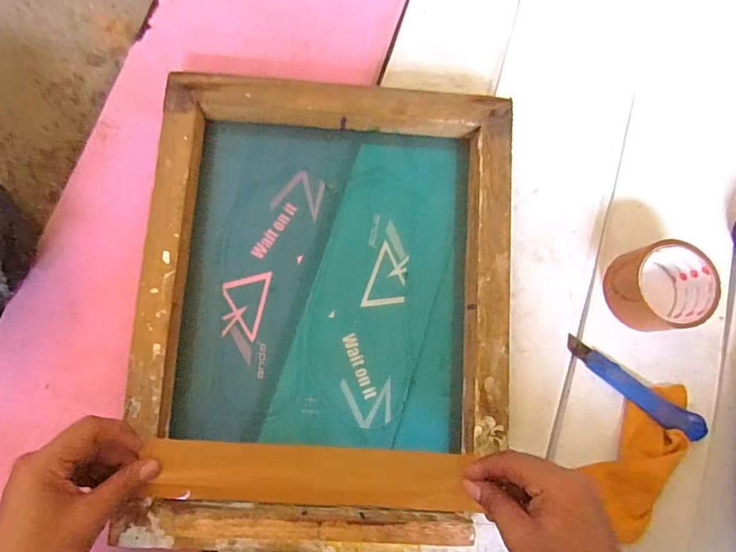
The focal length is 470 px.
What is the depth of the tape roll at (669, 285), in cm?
50.5
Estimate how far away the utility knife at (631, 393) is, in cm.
50.3
